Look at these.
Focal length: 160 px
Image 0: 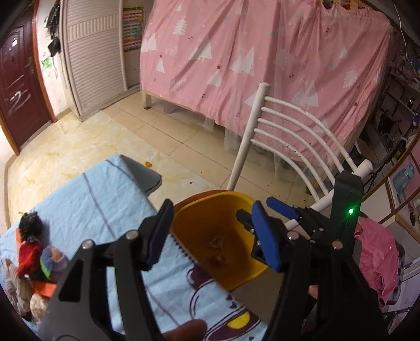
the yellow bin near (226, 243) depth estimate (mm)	474
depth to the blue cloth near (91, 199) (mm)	213
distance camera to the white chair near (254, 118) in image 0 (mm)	449
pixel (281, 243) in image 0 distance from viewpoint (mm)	72
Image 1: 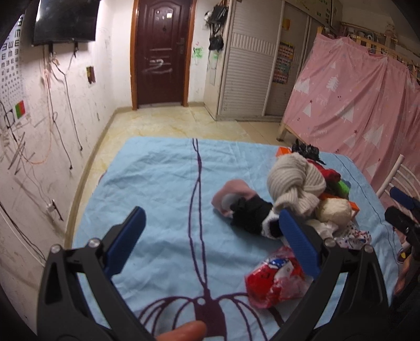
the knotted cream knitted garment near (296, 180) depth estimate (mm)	166
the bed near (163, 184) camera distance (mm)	216
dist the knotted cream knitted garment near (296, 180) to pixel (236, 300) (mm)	142
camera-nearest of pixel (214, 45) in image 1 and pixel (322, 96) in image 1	pixel (322, 96) in image 1
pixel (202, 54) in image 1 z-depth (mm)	2017
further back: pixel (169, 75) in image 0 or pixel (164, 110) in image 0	pixel (164, 110) in image 0
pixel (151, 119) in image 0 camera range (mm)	1611
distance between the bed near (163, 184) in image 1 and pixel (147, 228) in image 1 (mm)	73
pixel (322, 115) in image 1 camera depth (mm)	1299
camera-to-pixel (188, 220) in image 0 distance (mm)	387
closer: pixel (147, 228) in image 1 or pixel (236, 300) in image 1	pixel (236, 300) in image 1
